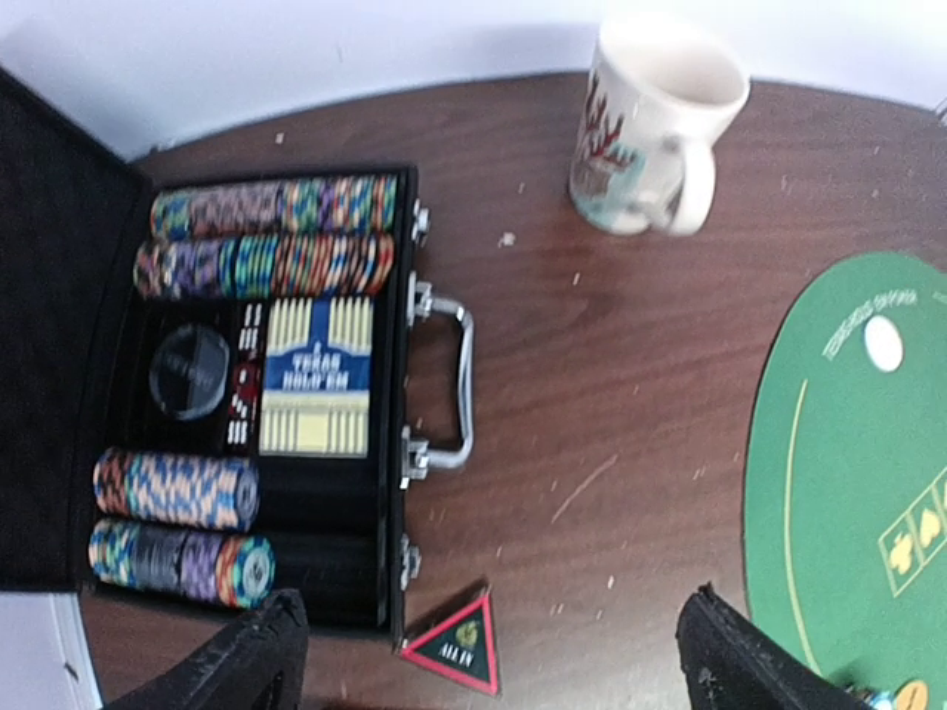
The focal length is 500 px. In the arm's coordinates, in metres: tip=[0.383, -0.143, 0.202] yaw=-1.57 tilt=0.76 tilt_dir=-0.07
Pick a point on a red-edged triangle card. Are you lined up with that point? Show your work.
Red-edged triangle card: at (455, 650)
Going straight down, the gripper lands at: (472, 564)
Gap right in the image ≈ -0.010 m
Gap up in the image ≈ -0.051 m
Image right, in the arm's axes = (cos(yaw), sin(yaw)) = (cos(-1.57), sin(-1.57)) = (0.001, -1.000)
Image up, in the arm's axes = (-sin(yaw), cos(yaw)) = (1.000, 0.001)
Move = gap right · image right + gap up · image up = -0.010 · (0.001, -1.000) + (-0.051) · (1.000, 0.001) = (-0.051, 0.010) m
Goal = tip + move = (0.383, -0.143) + (-0.051, 0.010) = (0.332, -0.133) m
Distance to move = √((-0.051)² + 0.010²) = 0.052 m
Lined up (within 0.02 m)? 0.052 ≥ 0.02, so no
